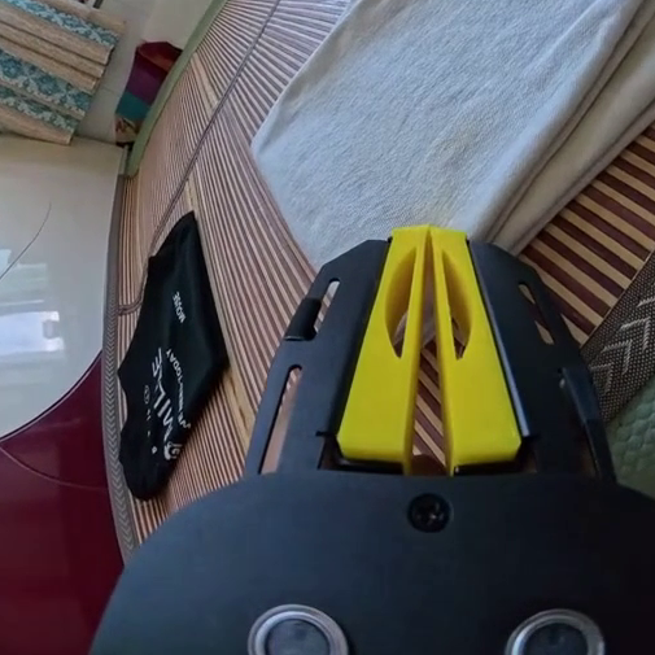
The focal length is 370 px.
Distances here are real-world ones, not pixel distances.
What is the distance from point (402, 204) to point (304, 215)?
112 mm

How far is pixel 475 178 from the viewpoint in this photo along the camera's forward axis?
0.660 feet

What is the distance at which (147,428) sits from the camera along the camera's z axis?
2.662 feet

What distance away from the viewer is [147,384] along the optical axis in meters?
0.851

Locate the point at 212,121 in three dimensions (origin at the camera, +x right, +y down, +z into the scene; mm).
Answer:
(-330, -510, 843)

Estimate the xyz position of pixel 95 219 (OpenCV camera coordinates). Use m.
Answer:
(-1.094, -0.410, 1.494)

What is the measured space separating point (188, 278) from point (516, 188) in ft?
2.015

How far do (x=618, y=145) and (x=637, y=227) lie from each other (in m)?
0.055

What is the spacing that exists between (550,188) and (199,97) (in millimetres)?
1227

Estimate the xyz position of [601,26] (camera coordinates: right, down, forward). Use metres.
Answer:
(0.162, -0.179, 0.124)

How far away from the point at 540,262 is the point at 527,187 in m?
0.057

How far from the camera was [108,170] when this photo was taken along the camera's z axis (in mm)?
1812

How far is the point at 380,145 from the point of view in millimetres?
262

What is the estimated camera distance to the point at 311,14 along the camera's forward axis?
488 millimetres

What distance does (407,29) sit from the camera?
0.248 m

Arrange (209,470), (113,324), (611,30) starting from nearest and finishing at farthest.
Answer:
(611,30) < (209,470) < (113,324)

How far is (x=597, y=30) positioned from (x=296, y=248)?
14.89 inches

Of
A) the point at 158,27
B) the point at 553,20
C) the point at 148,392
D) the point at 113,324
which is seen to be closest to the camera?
the point at 553,20

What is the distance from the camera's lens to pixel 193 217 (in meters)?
0.774

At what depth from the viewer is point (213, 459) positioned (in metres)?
0.581

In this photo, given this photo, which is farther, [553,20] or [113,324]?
[113,324]

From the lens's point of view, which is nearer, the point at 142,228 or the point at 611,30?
the point at 611,30

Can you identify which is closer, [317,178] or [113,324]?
[317,178]
